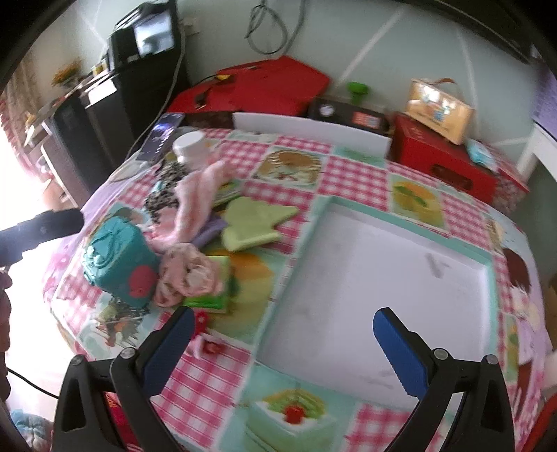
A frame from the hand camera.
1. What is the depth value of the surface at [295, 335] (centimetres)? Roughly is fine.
21 centimetres
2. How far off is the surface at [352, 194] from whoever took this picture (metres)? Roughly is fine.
0.33 metres
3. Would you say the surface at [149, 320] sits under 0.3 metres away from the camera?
Yes
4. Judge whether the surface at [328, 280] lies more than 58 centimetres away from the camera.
No
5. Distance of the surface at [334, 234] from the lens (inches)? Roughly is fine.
11 inches
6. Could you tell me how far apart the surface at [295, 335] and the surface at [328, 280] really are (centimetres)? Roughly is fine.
7 centimetres
